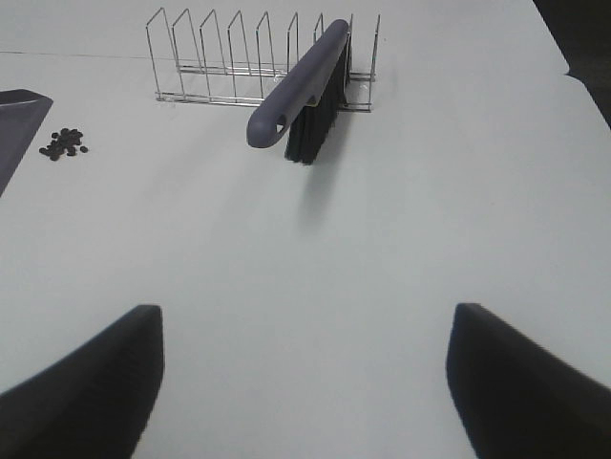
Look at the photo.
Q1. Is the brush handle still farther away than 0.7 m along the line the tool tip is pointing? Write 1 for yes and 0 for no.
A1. 0

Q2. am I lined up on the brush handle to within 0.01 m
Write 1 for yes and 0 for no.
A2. 0

